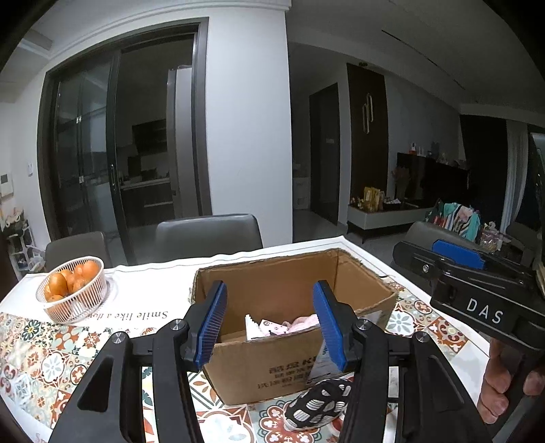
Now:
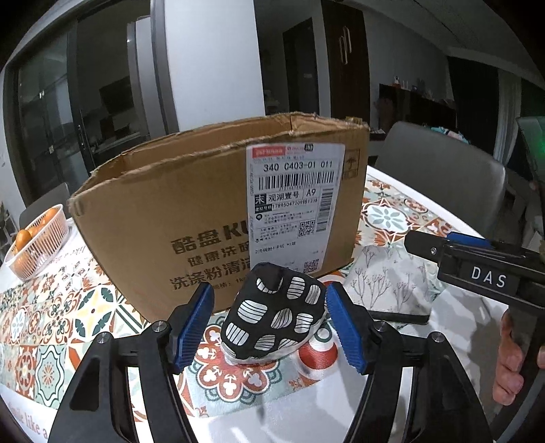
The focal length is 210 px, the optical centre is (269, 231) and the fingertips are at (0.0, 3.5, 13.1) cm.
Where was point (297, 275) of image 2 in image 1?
[341, 383]
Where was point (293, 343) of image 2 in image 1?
[330, 417]
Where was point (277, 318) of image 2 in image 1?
[327, 406]
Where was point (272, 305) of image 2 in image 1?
[327, 401]
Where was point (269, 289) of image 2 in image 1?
[329, 394]
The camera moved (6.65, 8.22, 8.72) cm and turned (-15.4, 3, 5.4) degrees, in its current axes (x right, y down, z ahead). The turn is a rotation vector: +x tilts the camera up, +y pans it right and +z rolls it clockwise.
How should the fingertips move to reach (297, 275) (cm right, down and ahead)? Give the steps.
In image 1: (341, 383)
Lens distortion: too large to triangulate
Depth ≈ 14.4 cm
Right of the camera = (x - centre x) × depth / focal length = (297 - 269) × 14.4 / 210 = 1.9 cm
Down from the camera = (y - centre y) × depth / focal length = (275 - 231) × 14.4 / 210 = 3.0 cm
From the fingertips = (right, down, depth) - fingertips = (1.9, 3.0, 14.4) - (0.0, 3.5, 13.1) = (1.9, -0.5, 1.3) cm
Would the fingertips close on that exact spot? maybe
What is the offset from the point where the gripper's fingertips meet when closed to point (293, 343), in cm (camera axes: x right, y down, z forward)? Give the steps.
In image 1: (330, 417)
Lens distortion: too large to triangulate
Depth ≈ 14.9 cm
Right of the camera ≈ 1.9 cm
Down from the camera ≈ 8.9 cm
From the fingertips = (right, down, depth) - fingertips = (1.9, 8.9, 14.9) - (0.0, 3.5, 13.1) = (1.9, 5.4, 1.8) cm
Would the fingertips close on that exact spot? no
